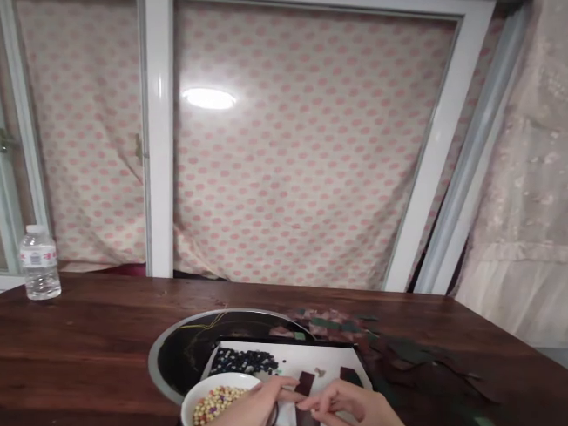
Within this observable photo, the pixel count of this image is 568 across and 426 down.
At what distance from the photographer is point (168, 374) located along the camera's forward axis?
0.371 meters

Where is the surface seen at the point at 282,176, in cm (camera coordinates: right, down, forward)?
(-0.6, -13.6, 82.6)

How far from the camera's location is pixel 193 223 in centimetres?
82.5

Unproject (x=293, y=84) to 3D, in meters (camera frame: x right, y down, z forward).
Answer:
(0.022, -0.445, 0.801)

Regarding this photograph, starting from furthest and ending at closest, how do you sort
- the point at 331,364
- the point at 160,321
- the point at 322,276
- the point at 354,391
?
the point at 322,276 → the point at 160,321 → the point at 331,364 → the point at 354,391

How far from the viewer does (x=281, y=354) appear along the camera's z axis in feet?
1.422

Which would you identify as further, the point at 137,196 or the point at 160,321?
the point at 137,196

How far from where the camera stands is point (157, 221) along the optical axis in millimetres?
762

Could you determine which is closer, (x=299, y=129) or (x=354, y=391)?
(x=354, y=391)

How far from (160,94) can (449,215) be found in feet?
2.925

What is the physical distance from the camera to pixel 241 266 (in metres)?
0.870

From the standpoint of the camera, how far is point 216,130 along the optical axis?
800 mm

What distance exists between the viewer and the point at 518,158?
755mm

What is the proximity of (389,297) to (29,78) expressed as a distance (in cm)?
128.7

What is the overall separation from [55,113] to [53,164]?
7.39 inches

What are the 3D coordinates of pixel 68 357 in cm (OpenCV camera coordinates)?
(-35.1, 31.2, 38.7)

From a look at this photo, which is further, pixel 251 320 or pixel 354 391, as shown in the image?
pixel 251 320

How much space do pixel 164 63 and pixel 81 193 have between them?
0.500m

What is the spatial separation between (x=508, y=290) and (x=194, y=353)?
925 millimetres

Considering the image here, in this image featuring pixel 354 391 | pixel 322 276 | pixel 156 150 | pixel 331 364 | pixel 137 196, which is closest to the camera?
pixel 354 391

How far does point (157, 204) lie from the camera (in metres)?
0.754

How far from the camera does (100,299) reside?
604 mm

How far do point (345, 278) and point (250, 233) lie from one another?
38.7 centimetres
